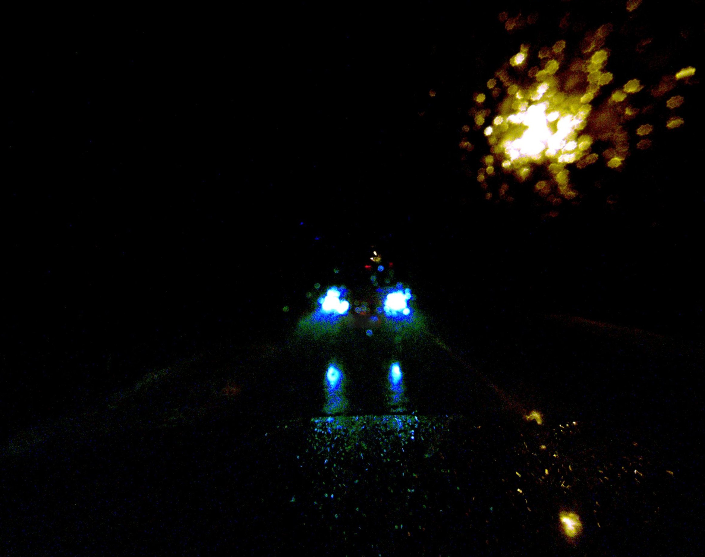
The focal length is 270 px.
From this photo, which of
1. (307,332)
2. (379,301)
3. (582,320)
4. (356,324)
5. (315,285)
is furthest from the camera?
(315,285)

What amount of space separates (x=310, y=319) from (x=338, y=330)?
13.4ft

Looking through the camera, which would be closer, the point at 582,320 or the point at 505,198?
the point at 582,320

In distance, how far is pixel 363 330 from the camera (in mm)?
5837

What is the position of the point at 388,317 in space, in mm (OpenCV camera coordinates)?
(789, 863, 5992)

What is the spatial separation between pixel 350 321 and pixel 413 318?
4.20 meters

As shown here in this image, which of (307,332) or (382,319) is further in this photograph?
(307,332)

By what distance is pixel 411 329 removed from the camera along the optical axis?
301 inches

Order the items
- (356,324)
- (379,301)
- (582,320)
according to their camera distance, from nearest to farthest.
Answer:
(356,324)
(379,301)
(582,320)

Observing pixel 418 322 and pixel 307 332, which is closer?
pixel 307 332

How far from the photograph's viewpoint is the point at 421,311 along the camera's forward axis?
1109cm

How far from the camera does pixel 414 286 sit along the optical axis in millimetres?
27835

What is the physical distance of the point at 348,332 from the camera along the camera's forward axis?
19.7ft

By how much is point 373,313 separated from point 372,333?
42cm

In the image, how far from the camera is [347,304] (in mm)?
6048

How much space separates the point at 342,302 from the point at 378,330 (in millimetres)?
1020

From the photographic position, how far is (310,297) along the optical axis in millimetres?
17888

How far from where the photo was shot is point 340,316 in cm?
598

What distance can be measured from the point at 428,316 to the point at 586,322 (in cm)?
477

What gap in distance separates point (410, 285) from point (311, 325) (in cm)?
2062

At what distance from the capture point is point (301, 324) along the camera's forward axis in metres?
8.74

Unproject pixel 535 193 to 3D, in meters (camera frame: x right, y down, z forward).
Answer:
(7.72, -3.54, 11.26)

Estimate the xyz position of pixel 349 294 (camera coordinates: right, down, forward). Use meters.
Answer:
(-0.07, 0.39, 6.80)
